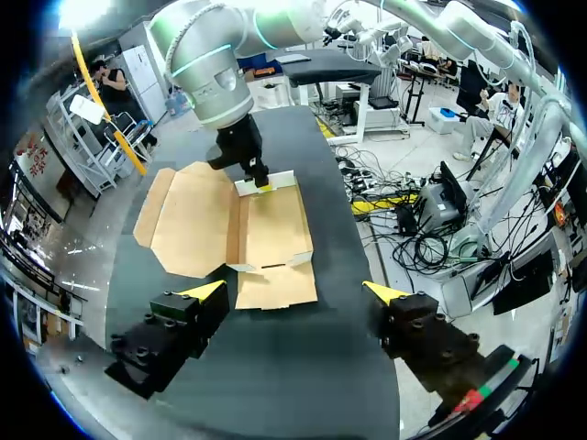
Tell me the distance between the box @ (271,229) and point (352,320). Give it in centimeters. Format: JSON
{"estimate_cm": 23.0}
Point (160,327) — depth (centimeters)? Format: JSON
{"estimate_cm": 5.4}
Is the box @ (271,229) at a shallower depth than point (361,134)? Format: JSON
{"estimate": true}
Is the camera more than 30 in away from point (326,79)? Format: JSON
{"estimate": true}
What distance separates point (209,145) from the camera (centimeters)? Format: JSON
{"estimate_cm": 60.3}
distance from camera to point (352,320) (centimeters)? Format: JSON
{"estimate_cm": 27.4}
